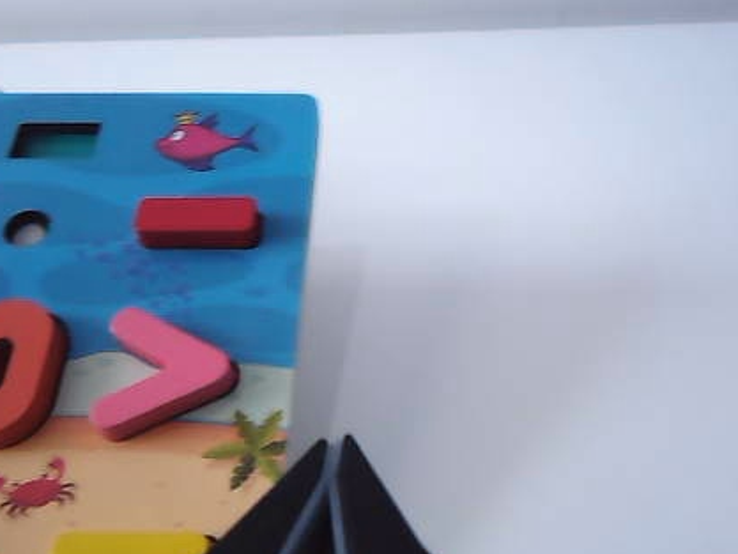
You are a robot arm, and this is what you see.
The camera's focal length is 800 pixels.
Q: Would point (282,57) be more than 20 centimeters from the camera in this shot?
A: Yep.
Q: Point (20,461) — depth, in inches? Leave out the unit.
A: 7.7
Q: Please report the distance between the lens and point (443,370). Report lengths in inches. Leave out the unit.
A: 10.2
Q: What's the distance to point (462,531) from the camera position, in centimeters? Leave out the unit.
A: 21.3
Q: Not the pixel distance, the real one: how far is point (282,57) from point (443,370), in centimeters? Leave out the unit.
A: 25.9
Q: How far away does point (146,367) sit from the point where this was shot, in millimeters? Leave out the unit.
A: 207
